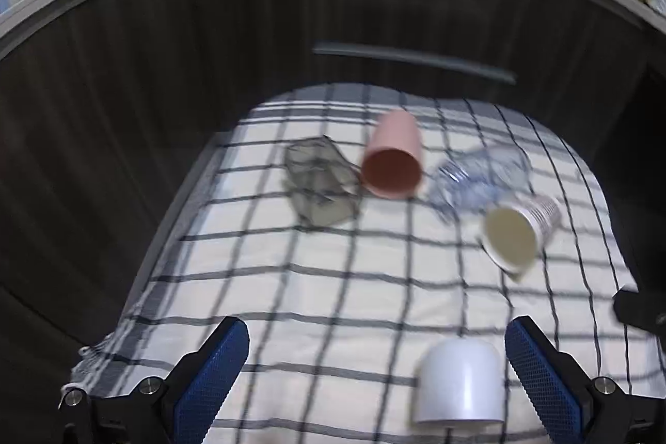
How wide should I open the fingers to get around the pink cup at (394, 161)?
62 millimeters
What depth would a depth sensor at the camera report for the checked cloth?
289 millimeters
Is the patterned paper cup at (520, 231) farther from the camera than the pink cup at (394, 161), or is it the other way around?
the pink cup
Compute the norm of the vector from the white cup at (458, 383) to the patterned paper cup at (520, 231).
166 millimeters
